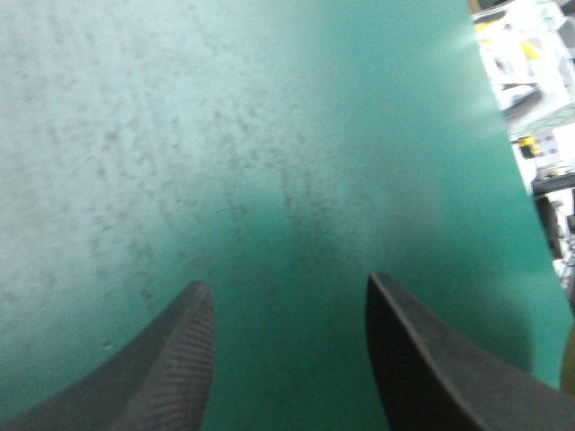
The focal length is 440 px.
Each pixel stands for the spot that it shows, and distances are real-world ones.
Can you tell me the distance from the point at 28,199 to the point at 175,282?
0.246 ft

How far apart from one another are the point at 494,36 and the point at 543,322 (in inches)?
24.15

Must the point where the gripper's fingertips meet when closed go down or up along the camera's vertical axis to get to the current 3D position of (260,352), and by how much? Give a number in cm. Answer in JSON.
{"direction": "down", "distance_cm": 5.6}

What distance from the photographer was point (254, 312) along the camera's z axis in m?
0.25

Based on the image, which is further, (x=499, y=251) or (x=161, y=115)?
(x=499, y=251)

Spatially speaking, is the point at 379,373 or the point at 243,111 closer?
the point at 379,373

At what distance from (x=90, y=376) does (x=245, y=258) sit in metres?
0.18

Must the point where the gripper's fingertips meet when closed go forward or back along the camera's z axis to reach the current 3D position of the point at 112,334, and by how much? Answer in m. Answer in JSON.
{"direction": "forward", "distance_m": 0.070}

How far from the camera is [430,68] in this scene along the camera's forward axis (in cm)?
57.8

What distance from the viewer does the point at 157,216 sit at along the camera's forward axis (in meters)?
0.22

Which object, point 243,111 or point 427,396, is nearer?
point 427,396

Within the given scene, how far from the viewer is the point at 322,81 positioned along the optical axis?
37.1cm

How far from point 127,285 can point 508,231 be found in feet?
1.87

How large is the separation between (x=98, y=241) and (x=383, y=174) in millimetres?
272

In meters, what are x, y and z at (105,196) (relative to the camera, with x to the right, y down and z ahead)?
(-0.082, 0.001, 0.204)

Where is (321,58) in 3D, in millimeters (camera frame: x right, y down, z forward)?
(32, -115, 380)

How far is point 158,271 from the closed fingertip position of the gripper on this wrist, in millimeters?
112

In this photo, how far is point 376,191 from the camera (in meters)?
0.39

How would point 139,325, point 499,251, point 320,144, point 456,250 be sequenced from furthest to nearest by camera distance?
point 499,251
point 456,250
point 320,144
point 139,325

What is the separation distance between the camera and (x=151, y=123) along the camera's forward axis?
234mm

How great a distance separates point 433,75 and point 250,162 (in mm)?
391

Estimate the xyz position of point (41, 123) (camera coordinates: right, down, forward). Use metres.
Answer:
(-0.104, -0.030, 0.192)

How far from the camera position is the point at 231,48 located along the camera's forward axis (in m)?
0.30

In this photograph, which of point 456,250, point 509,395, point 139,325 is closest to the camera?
point 509,395

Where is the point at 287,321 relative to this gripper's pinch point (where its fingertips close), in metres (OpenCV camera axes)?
(0.001, 0.045, 0.145)

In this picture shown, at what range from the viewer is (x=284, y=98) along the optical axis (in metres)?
0.33

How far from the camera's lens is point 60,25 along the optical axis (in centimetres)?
21.1
